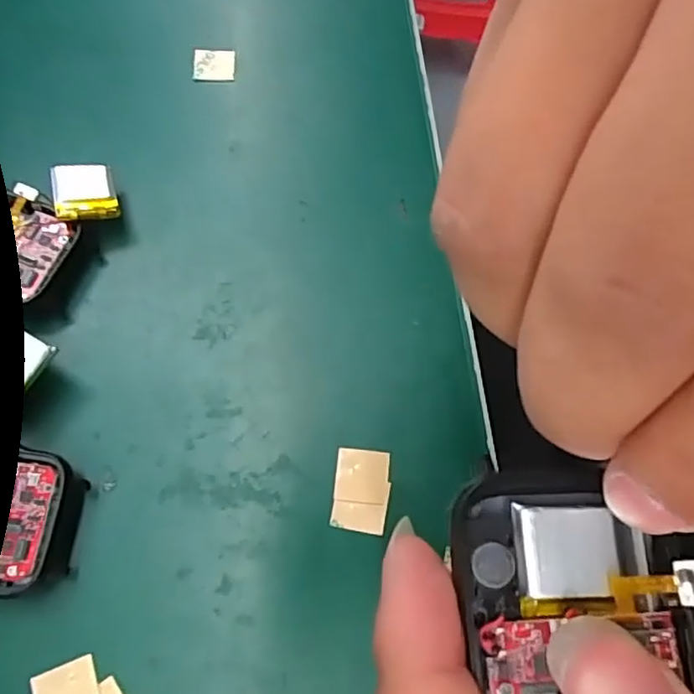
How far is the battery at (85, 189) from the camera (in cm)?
19.9
